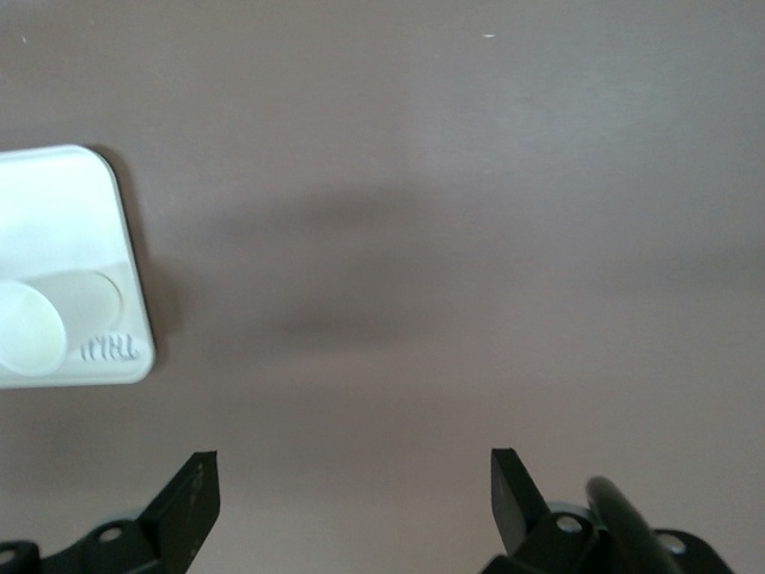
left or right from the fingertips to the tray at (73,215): Left
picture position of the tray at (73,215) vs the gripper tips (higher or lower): Higher
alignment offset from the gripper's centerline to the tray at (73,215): Left 10.6 in, up 3.8 in
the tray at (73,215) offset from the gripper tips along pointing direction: 10.5 in
